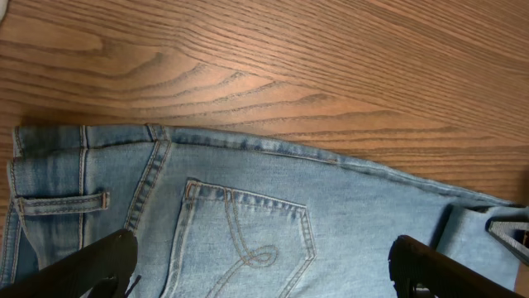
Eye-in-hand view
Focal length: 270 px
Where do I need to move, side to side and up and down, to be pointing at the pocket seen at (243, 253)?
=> Left: 20 millimetres, down: 125 millimetres.
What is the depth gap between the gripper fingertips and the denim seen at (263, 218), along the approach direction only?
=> Approximately 128 millimetres.
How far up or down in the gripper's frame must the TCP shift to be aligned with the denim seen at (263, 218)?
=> Down: 97 millimetres.
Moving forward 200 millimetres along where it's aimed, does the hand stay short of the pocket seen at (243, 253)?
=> No.
